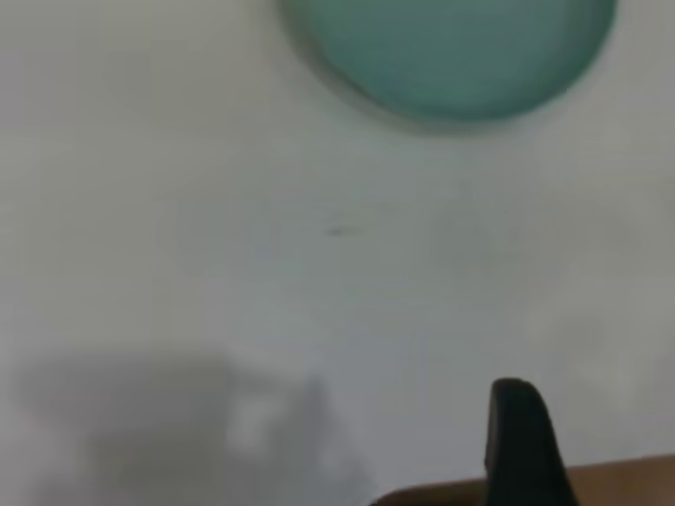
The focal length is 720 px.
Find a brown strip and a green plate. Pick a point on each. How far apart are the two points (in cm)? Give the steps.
Brown strip: pixel (661, 484), depth ≈ 42.1 cm
Green plate: pixel (449, 35), depth ≈ 41.8 cm
Difference across the image ≈ 28.6 cm
Depth difference = 42.1 - 41.8 = 0.3 cm
Total distance = √(difference across the image² + depth difference²) = √(28.6² + 0.3²) = 28.6 cm
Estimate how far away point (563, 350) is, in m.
0.412
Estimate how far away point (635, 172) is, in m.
0.440
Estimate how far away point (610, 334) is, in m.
0.421
